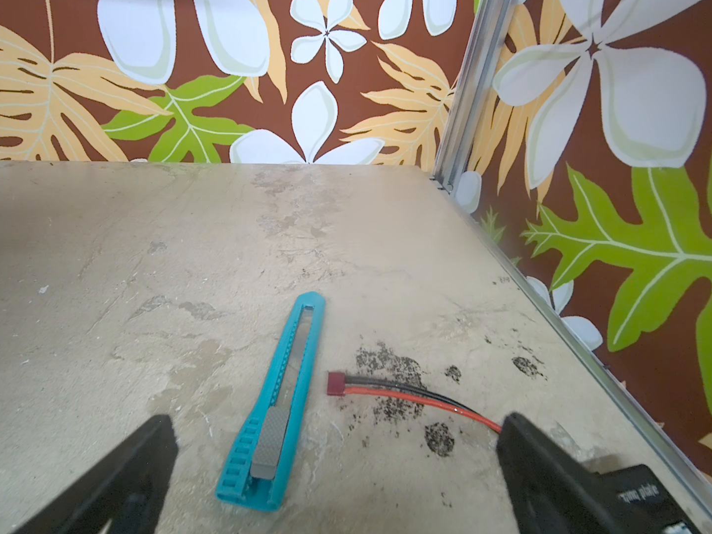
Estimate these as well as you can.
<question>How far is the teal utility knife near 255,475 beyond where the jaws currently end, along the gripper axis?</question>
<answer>That'd be 1.5 inches.</answer>
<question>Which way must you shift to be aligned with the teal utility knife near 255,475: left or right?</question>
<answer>For the teal utility knife near 255,475, it's left.</answer>
